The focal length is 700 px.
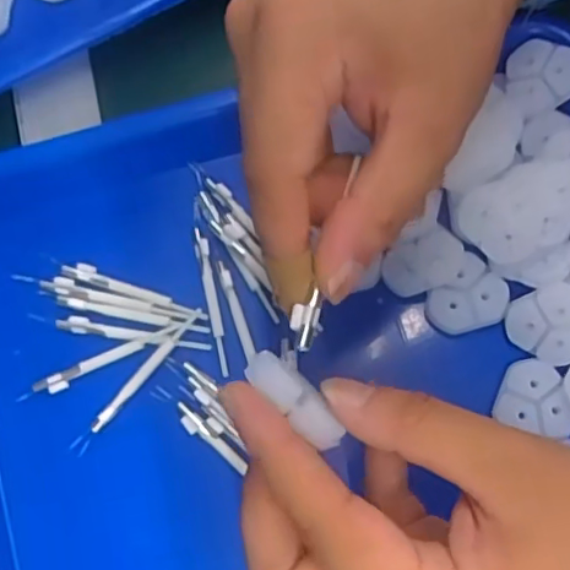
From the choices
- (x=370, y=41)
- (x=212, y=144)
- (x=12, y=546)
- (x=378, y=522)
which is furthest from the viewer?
(x=212, y=144)

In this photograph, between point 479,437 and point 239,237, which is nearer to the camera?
point 479,437

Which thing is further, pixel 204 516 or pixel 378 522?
pixel 204 516

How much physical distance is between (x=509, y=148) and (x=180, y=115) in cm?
15.1

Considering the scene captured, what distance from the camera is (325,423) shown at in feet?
0.698

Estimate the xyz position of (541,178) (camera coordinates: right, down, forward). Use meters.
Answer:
(0.108, -0.045, 0.289)

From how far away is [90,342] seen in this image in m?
0.326

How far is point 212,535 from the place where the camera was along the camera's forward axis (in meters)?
0.317

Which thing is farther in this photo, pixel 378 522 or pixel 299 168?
pixel 299 168

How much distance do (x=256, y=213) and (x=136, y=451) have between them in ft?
0.527

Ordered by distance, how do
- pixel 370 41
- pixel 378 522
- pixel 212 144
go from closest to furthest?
1. pixel 378 522
2. pixel 370 41
3. pixel 212 144

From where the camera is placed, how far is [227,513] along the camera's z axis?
321 mm

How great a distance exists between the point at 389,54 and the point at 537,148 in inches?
5.06

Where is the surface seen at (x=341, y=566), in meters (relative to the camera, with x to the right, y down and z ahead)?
(0.015, 0.077, 0.185)

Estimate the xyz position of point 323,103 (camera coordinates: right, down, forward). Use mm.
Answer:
(12, -53, 208)

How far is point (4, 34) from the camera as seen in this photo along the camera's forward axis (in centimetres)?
37.0

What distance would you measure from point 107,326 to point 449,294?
156 millimetres

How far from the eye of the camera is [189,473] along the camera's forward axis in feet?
1.075

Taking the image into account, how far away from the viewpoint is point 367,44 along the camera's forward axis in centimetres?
21.0

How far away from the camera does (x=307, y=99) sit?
0.680 feet

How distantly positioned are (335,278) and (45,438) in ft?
0.581

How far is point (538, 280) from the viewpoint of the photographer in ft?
0.975

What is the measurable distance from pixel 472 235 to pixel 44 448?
0.701 feet
